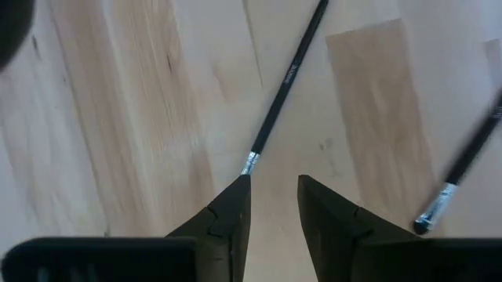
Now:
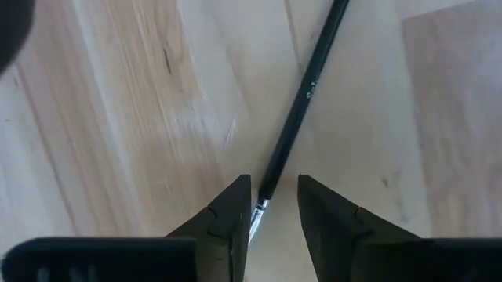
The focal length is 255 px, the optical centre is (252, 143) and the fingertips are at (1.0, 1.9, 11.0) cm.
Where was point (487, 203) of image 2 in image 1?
[393, 159]
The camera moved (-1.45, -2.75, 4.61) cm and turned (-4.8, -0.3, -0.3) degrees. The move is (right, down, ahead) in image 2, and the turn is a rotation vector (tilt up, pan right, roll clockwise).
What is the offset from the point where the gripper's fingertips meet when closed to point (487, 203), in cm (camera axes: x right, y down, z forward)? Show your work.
Match in image 1: (393, 159)
Lens distortion: small
With the camera's turn undone = (393, 159) rotated by (4.8, 0.3, 0.3) degrees = (394, 138)
Disparity in x = 394 − 487 = -93 px
Pixels from centre = 394 − 252 = 142 px
Depth = (focal length × move right − pixels from centre × move ahead) ÷ disparity = (255 × (-1.45) − 142 × 4.61) ÷ (-93) = (-369.75 − 654.62) ÷ (-93) = -1024.37 ÷ (-93) = 11.0 cm
Right of the camera ≈ 10.3 cm
Down from the camera ≈ 2.6 cm
Offset = (right, down, depth) − fingertips = (10.3, 2.6, 11.0) − (1.0, 1.9, 11.0) = (9.3, 0.7, 0.0) cm
Between the fingers? no
